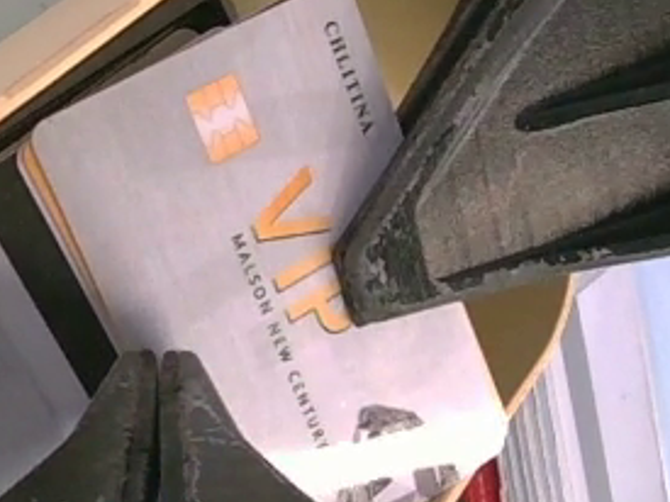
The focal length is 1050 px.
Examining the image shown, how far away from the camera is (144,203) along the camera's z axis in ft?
0.50

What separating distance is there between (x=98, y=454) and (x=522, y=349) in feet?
0.39

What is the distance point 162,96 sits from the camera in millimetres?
152

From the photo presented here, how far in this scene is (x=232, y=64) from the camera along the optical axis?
15.9 cm

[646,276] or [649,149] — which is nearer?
[649,149]

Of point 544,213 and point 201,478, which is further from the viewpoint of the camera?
point 544,213

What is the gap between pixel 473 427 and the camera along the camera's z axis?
183 millimetres

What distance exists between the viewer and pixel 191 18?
0.16m

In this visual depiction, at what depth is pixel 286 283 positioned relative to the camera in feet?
0.54

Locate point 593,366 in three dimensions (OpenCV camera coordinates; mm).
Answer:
(62, 29, 274)

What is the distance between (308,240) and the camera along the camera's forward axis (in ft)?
0.54

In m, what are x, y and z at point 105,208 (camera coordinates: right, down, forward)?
(-0.033, -0.006, 0.147)

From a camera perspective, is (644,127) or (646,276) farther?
(646,276)

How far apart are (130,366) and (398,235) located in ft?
0.16

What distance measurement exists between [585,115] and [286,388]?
6.1 cm

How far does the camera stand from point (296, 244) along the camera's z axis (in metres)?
0.16

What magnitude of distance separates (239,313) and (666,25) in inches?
2.93

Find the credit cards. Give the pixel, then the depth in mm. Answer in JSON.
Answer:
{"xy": [227, 235], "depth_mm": 159}
